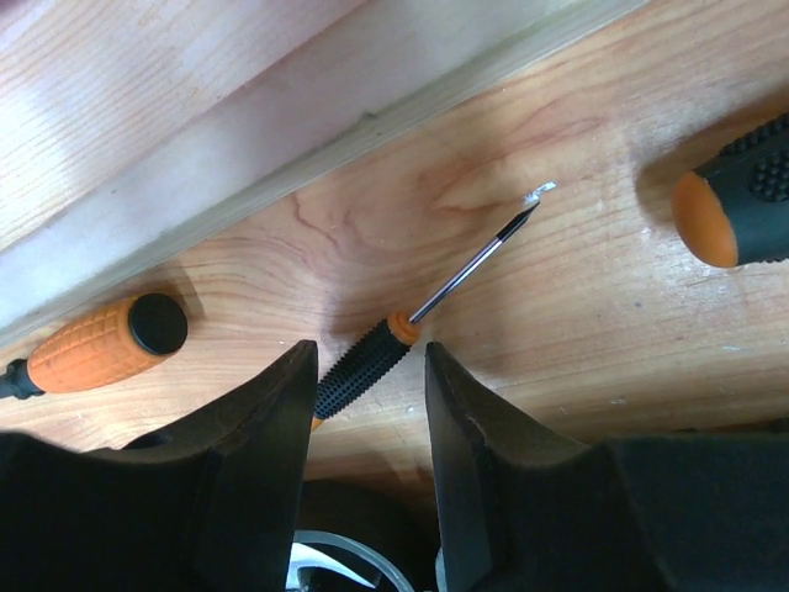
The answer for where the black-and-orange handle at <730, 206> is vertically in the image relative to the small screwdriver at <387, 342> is up.
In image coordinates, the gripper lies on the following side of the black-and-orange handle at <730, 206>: left.
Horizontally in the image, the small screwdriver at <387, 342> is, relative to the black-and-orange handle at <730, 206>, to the left.
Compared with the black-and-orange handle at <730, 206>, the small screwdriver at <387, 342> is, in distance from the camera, farther.
